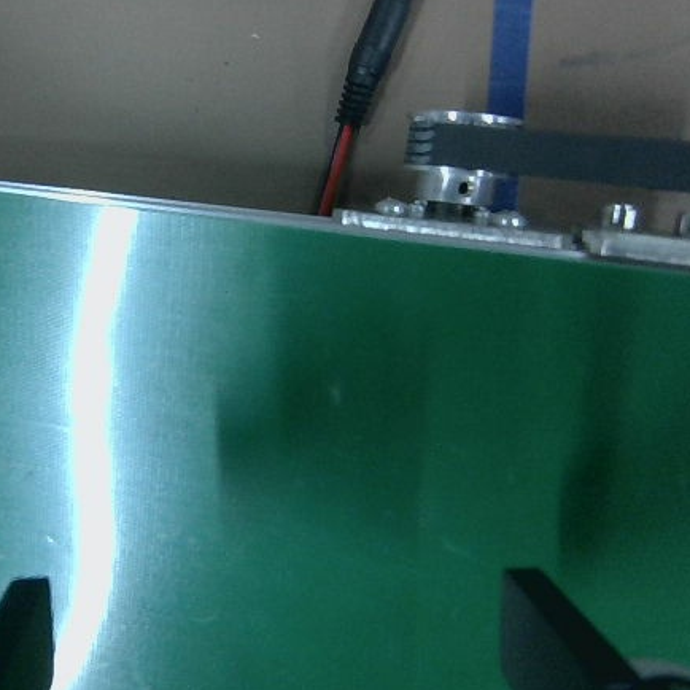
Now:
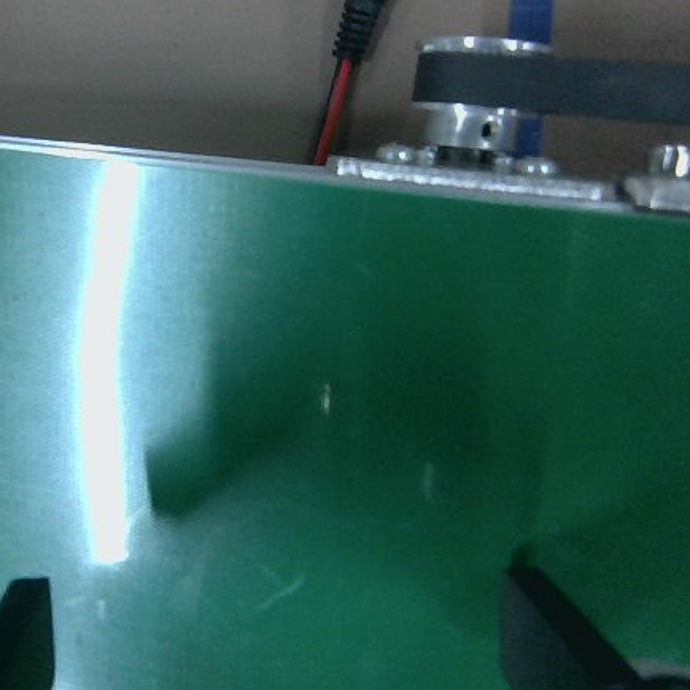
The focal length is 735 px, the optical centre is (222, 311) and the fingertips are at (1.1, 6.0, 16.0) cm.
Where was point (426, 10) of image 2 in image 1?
[417, 83]
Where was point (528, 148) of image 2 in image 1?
[506, 202]
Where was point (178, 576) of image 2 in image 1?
[174, 568]
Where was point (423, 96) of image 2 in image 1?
[414, 159]
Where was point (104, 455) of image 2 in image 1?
[100, 458]
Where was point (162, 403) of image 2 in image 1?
[157, 412]
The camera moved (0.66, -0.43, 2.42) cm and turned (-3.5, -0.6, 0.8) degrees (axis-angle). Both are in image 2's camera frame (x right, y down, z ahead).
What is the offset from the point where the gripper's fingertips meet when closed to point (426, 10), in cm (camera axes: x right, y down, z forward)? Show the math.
Match in image 1: (417, 83)
Lens distortion: small
With the camera's turn undone = (417, 83) rotated by (3.5, 0.6, -0.8) degrees = (426, 29)
Shift in y = 29 - 10 = 19 px
Pixels from centre = 29 - 311 = -282 px
Depth = (focal length * move down - pixels from centre * move ahead) / shift = (735 * (-0.43) - (-282) * 2.42) / 19 = (-316.05 - (-682.44)) / 19 = 366.39 / 19 = 19.3 cm
Right of the camera = (x - centre x) * depth / focal length = (426 - 222) * 19.3 / 735 = 5.4 cm
Down from the camera = (y - centre y) * depth / focal length = (10 - 311) * 19.3 / 735 = -7.9 cm
From the fingertips = (right, down, depth) - fingertips = (5.4, -7.9, 19.3) - (1.1, 6.0, 16.0) = (4.3, -13.9, 3.3) cm
Would closing now pinch that exact spot? no
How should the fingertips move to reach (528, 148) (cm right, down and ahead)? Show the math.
Match in image 1: (506, 202)
Lens distortion: small
With the camera's turn undone = (506, 202) rotated by (3.5, 0.6, -0.8) degrees = (516, 151)
Shift in x = 516 - 528 = -12 px
Pixels from centre = 516 - 222 = 294 px
Depth = (focal length * move right - pixels from centre * move ahead) / shift = (735 * 0.66 - 294 * 2.42) / (-12) = (485.1 - 711.48) / (-12) = -226.38 / (-12) = 18.9 cm
Right of the camera = (x - centre x) * depth / focal length = (528 - 222) * 18.9 / 735 = 7.9 cm
Down from the camera = (y - centre y) * depth / focal length = (148 - 311) * 18.9 / 735 = -4.2 cm
From the fingertips = (right, down, depth) - fingertips = (7.9, -4.2, 18.9) - (1.1, 6.0, 16.0) = (6.8, -10.2, 2.9) cm
Would closing now pinch that exact spot? no
